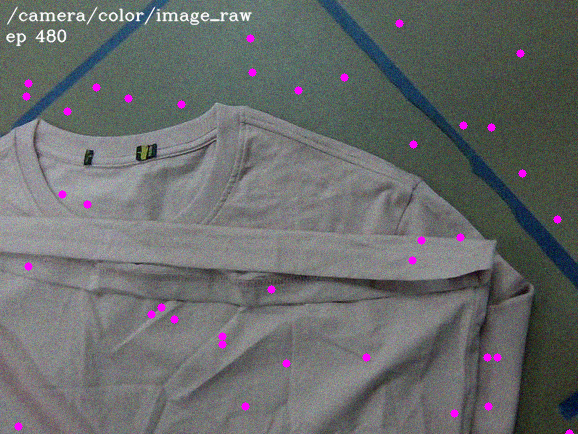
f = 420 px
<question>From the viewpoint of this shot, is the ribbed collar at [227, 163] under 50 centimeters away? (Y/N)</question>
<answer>Y</answer>
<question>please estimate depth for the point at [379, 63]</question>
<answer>29.3 centimeters</answer>
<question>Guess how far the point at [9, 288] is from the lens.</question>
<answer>32.1 centimeters</answer>
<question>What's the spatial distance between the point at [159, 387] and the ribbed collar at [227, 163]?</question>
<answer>16.5 centimeters</answer>
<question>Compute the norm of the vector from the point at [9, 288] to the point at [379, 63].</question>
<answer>32.5 centimeters</answer>
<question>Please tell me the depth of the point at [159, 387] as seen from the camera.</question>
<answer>29.1 centimeters</answer>
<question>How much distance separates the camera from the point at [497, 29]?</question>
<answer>28.1 centimeters</answer>
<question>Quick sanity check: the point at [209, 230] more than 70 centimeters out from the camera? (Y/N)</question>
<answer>N</answer>
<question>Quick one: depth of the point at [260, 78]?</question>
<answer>30.9 centimeters</answer>
